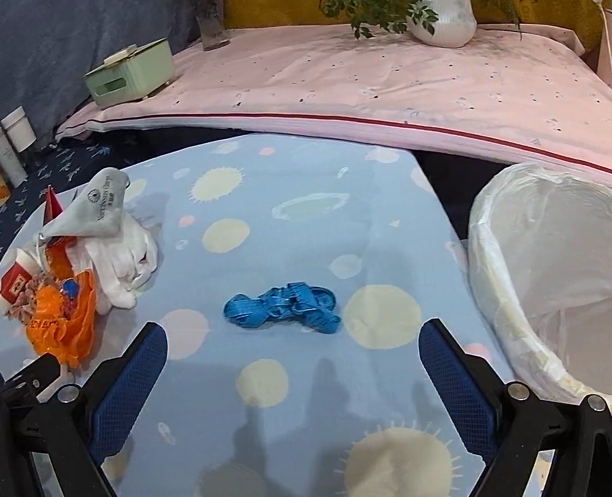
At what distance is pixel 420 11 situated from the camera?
0.490m

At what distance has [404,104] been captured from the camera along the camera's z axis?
0.349 metres

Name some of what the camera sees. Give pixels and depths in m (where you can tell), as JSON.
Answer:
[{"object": "round white-lined bin", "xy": [577, 283]}, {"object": "scrunched blue wrapper", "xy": [282, 307], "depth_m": 0.210}]

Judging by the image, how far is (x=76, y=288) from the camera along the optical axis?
0.776 ft

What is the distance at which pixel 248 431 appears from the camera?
0.172 meters

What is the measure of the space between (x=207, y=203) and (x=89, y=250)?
140 mm

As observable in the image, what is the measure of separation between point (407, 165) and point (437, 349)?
0.270m

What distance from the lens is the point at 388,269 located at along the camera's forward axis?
0.779ft

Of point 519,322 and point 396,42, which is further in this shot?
point 396,42

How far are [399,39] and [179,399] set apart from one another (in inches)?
31.11

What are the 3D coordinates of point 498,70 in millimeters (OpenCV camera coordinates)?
(347, -311, 431)

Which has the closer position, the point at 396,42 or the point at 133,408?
the point at 133,408

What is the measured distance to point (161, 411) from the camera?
0.186 m

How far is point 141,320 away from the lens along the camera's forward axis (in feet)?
0.793

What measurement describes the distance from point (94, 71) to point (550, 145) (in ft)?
2.753

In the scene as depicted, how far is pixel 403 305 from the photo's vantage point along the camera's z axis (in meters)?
0.214

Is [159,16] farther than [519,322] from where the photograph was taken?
Yes

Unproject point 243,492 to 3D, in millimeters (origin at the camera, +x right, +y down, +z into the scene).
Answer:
(-34, 143, 145)
